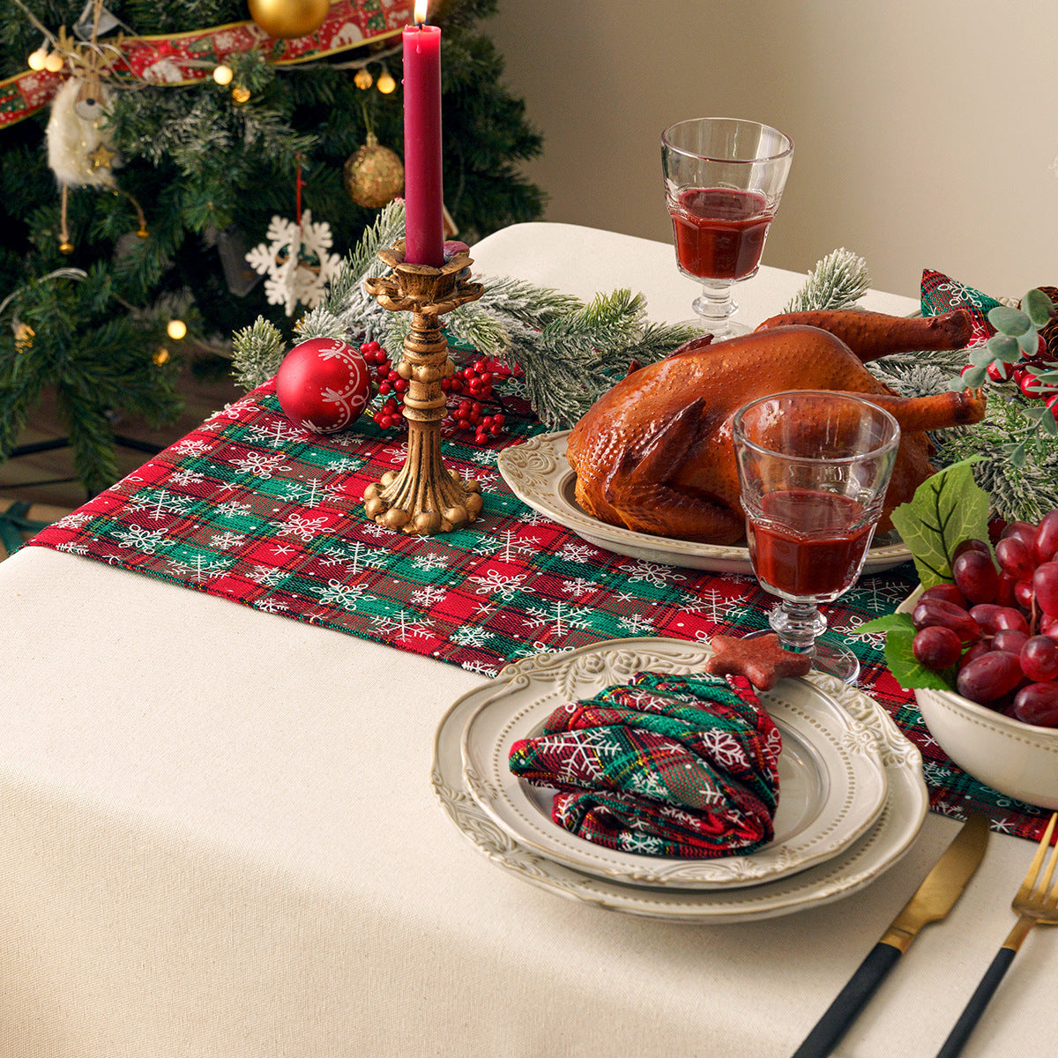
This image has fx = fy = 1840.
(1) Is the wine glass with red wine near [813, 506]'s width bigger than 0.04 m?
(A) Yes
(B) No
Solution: A
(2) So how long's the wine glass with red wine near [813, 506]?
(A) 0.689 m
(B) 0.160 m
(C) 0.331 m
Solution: B
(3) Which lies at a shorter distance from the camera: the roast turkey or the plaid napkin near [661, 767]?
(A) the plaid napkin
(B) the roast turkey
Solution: A
